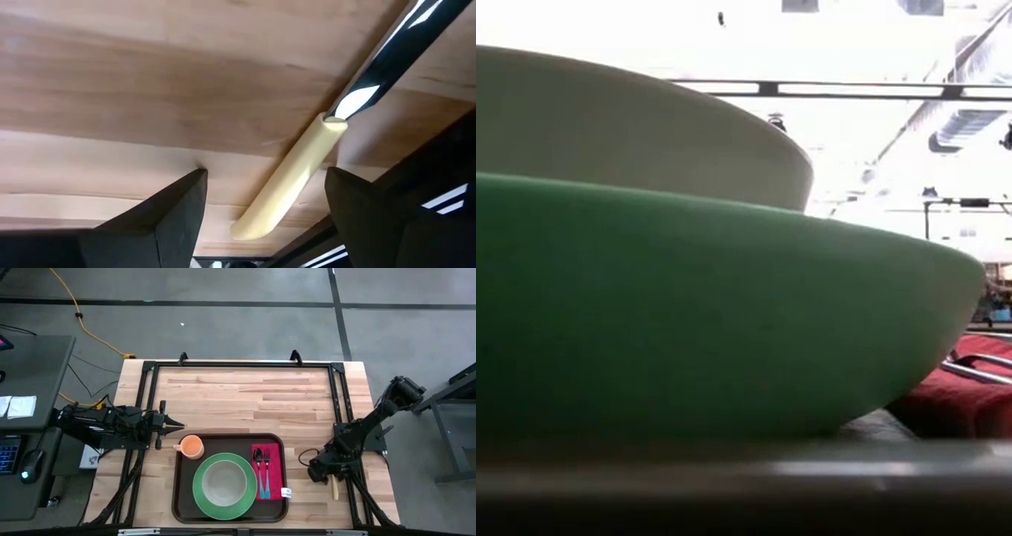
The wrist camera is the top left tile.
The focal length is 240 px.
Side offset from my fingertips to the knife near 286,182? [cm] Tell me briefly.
Should be 0.8 centimetres to the right.

